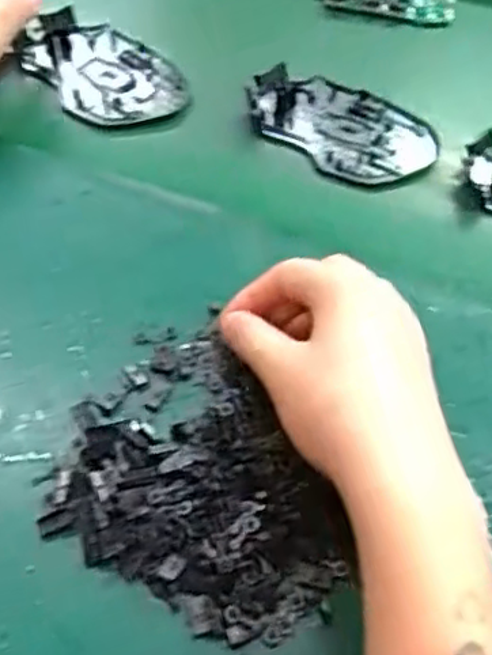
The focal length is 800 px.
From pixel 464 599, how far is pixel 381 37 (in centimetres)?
41.1

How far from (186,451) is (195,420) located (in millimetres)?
16

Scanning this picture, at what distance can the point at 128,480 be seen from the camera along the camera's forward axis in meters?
0.335

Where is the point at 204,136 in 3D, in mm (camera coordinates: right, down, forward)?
(-24, -113, 468)

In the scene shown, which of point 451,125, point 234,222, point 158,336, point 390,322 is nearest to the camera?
point 390,322

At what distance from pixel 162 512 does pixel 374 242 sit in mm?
190

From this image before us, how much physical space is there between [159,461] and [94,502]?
3.1cm

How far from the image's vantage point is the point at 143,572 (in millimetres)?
319

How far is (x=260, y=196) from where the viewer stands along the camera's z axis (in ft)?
1.466

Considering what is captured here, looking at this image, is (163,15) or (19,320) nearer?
(19,320)

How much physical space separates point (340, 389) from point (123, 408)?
11.1cm

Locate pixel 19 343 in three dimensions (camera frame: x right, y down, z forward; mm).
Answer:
(-108, 7, 383)

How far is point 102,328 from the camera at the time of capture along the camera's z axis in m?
0.388

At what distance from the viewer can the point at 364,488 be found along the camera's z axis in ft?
0.898

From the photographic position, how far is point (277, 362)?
0.314 metres

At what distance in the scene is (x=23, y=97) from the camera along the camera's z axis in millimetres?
488

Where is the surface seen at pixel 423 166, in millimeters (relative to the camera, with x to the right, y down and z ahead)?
(104, -94, 460)

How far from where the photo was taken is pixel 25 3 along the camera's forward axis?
0.453 m

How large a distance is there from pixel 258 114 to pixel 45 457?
0.795ft

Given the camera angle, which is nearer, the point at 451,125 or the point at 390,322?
the point at 390,322

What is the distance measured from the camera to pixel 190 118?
1.556 feet

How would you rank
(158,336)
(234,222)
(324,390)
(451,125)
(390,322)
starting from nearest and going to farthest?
(324,390) < (390,322) < (158,336) < (234,222) < (451,125)

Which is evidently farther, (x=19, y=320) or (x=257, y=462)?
(x=19, y=320)
